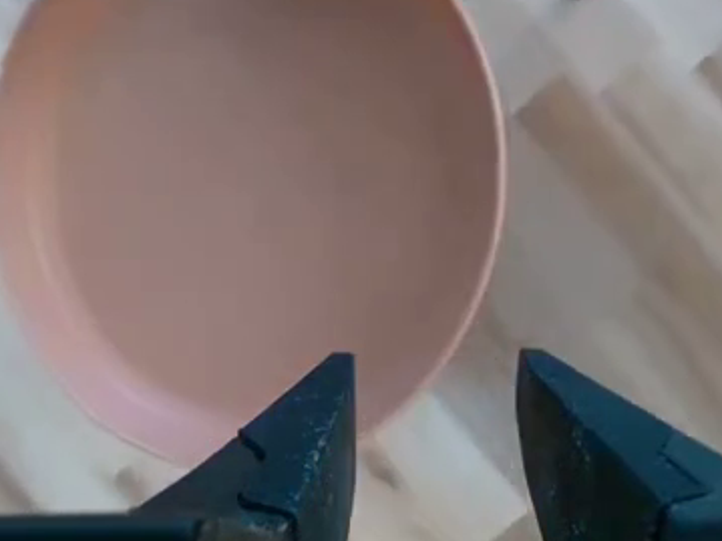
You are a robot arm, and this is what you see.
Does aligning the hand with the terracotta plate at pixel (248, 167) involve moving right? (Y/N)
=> N
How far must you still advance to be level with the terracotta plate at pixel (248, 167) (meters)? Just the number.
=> 0.128
